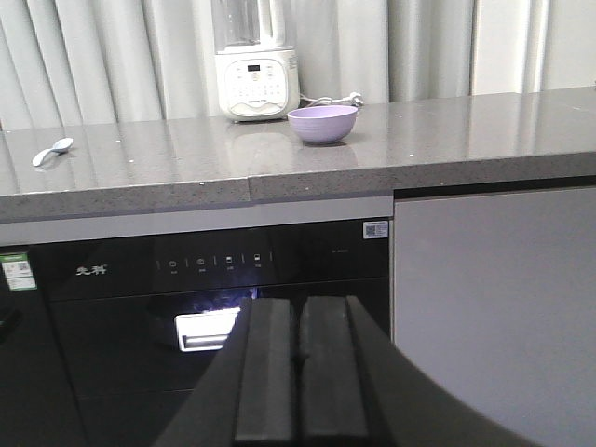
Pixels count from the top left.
The distance from the camera to the spot at (242, 103) is 112.4 cm.
Between the spot at (374, 59) and the spot at (265, 127), the distance is 40.4 cm.
Between the spot at (168, 240) and the spot at (374, 59), the one lying at greater depth is the spot at (374, 59).
From the camera's viewpoint, the farther of the spot at (398, 38) and the spot at (265, 127) is the spot at (398, 38).
The estimated depth of the spot at (454, 189) from the camera is 74.1 cm.
The camera sees the spot at (572, 270) at a depth of 78.2 cm.
